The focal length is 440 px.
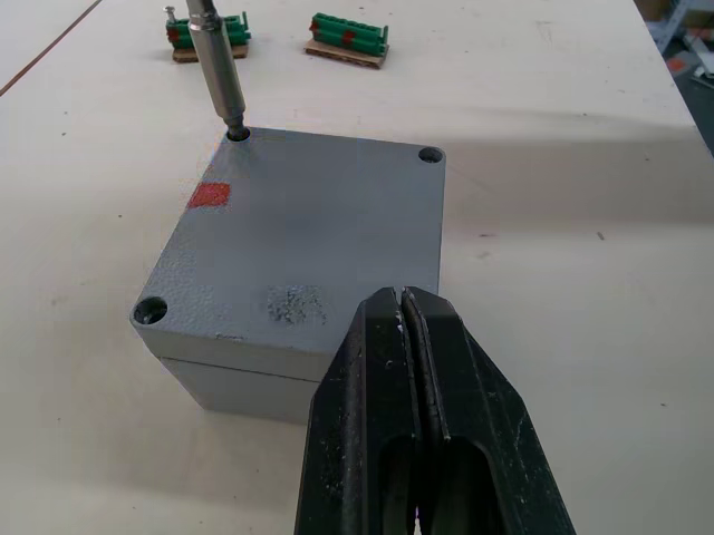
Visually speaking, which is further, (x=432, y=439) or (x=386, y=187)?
(x=386, y=187)

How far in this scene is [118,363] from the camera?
0.149 metres

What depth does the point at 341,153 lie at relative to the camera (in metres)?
0.135

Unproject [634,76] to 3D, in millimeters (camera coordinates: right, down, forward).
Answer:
(174, -121, 272)

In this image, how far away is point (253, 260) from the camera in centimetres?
10.7

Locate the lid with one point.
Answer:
(307, 239)

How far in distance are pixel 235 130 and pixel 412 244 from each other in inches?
2.67

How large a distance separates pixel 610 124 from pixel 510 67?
7.0 cm

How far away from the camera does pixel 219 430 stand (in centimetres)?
13.8

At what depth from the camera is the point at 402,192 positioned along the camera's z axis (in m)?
0.127

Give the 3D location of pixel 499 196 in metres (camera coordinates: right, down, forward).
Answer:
(0.066, -0.033, 0.204)

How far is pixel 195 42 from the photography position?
0.379ft

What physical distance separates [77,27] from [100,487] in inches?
11.25

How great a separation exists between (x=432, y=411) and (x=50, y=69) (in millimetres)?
297

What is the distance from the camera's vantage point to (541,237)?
0.191 m

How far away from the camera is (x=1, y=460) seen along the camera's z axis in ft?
0.432

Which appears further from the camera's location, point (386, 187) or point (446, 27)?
point (446, 27)

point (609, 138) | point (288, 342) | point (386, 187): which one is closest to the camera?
point (288, 342)
